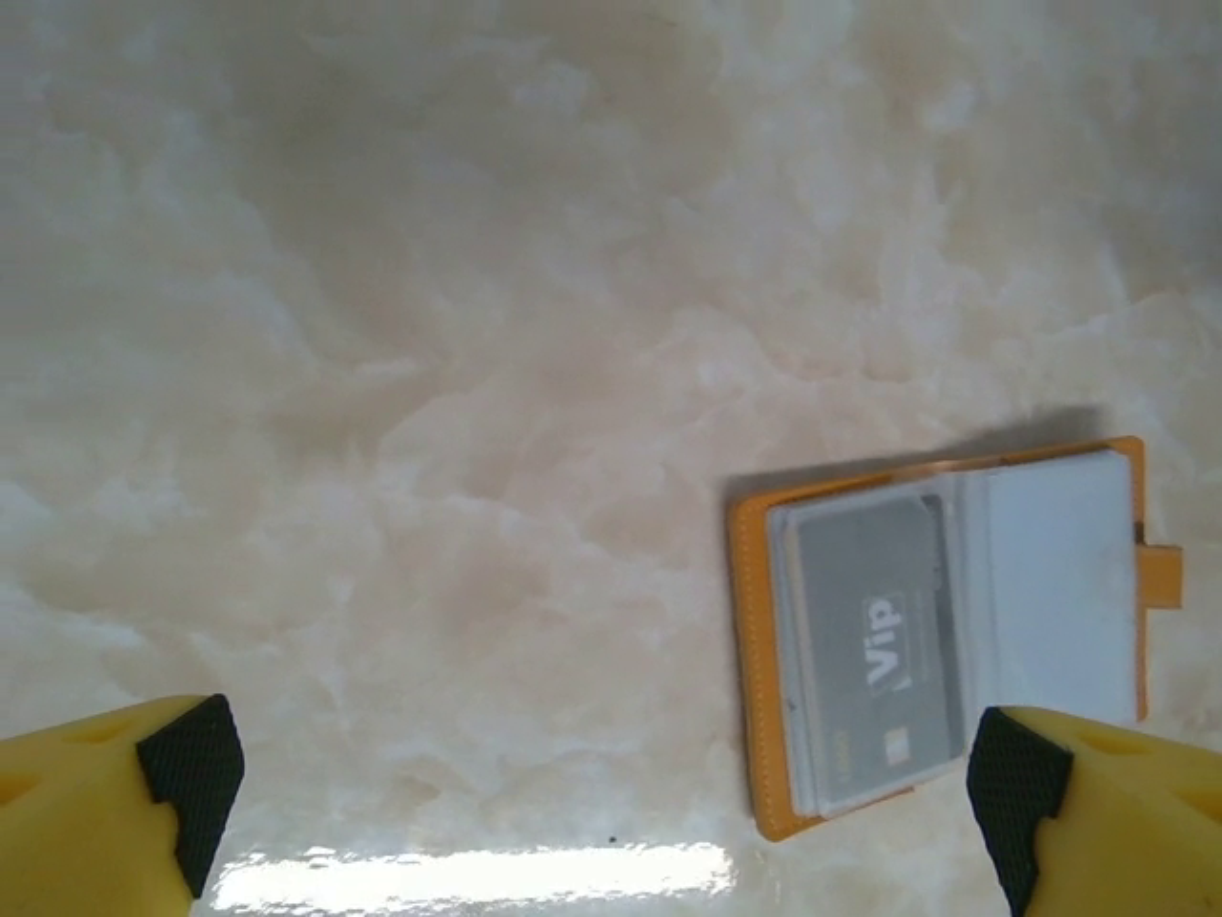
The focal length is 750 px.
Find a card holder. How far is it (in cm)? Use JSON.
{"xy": [892, 612], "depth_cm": 22.8}
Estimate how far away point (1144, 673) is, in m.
0.264
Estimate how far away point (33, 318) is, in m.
0.159
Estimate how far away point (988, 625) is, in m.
0.240
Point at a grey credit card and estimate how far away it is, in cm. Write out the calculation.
Location: (863, 564)
Edges: (856, 507), (887, 784)
Size in the image = √((887 − 856)² + (784 − 507)²) = 279 px
True size ≈ 8.7 cm
Depth = focal length × true size / size in the image = 750 × 8.7 / 279 = 23.4 cm
